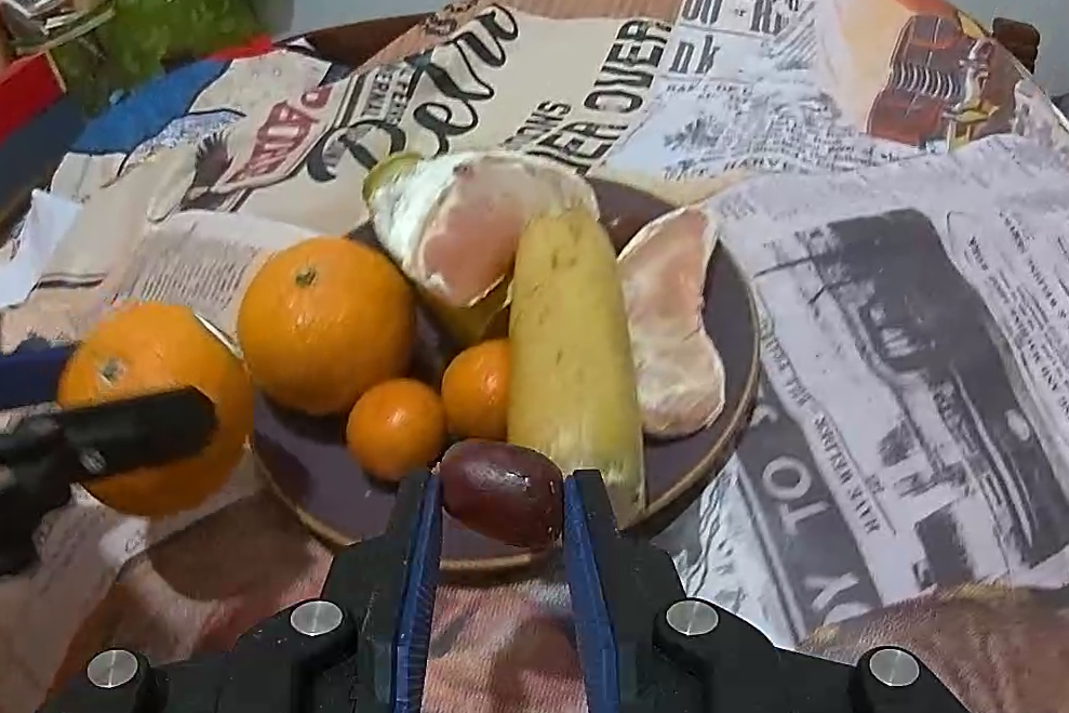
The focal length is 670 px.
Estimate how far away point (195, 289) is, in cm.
31.4
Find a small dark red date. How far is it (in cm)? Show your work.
Pixel: (502, 478)
Endpoints: (490, 540), (511, 445)
Size in pixels = sqrt((511 - 490)^2 + (540 - 445)^2) = 97 px
True size ≈ 1.8 cm
Distance = focal length * true size / size in pixels = 670 * 1.8 / 97 = 12.4 cm
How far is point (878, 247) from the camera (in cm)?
25.2
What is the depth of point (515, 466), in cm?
11.9
